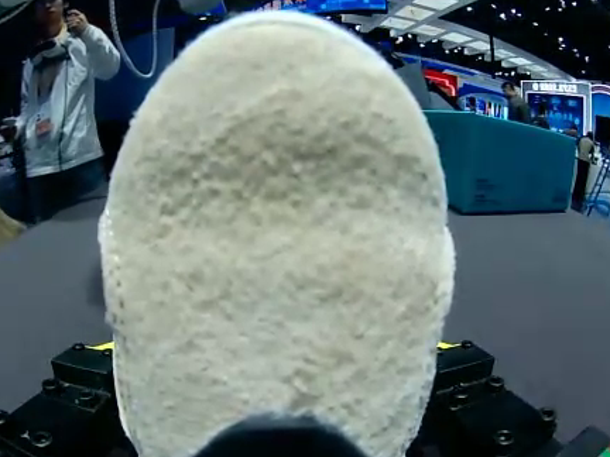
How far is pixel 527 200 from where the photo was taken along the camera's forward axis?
38.9cm

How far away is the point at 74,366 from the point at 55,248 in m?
0.273

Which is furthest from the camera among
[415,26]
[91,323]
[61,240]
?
[415,26]

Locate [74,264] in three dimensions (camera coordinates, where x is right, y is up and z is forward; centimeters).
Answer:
(-21.0, -3.4, 21.4)

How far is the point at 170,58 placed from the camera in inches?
86.09

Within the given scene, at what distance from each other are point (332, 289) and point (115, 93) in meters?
2.925

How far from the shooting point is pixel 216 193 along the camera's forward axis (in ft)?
0.155

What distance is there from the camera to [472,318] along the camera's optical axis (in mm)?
170

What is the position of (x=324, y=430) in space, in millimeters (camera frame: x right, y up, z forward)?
(4, -36, 44)

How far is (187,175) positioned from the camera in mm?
47

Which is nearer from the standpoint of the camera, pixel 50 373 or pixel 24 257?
pixel 50 373

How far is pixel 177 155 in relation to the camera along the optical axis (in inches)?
1.84

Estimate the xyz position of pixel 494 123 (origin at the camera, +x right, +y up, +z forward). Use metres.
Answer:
(0.265, 0.141, 0.334)

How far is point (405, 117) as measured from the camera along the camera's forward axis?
0.168 ft

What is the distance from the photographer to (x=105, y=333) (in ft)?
0.465

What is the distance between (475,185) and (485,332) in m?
0.272

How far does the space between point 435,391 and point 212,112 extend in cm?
8.4

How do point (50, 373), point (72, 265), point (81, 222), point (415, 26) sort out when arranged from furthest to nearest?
point (415, 26)
point (81, 222)
point (72, 265)
point (50, 373)

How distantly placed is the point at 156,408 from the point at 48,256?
11.49 inches

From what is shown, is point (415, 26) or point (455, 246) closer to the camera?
point (455, 246)

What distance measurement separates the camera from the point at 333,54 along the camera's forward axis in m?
0.048

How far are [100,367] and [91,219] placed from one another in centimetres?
35.7

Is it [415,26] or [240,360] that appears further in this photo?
[415,26]
